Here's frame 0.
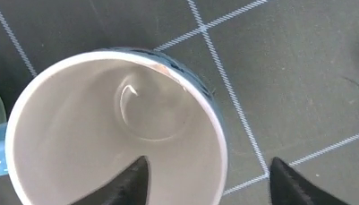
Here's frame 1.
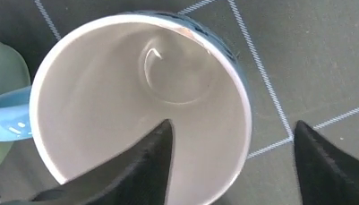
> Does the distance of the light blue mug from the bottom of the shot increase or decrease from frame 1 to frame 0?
decrease
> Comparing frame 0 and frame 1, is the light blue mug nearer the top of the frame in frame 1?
yes
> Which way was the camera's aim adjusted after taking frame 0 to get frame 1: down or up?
down
